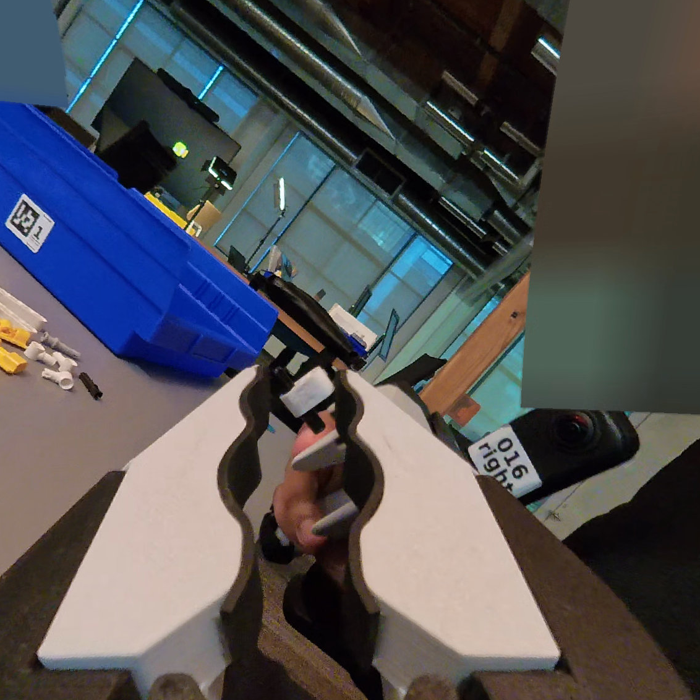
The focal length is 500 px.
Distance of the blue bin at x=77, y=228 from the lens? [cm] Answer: 38.5
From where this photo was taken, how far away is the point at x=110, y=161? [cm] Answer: 219.1
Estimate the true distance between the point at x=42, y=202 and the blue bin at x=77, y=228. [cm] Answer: 4.0
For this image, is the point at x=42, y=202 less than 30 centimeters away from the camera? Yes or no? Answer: No
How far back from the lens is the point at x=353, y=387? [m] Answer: 0.123
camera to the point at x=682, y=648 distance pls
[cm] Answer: 18.4
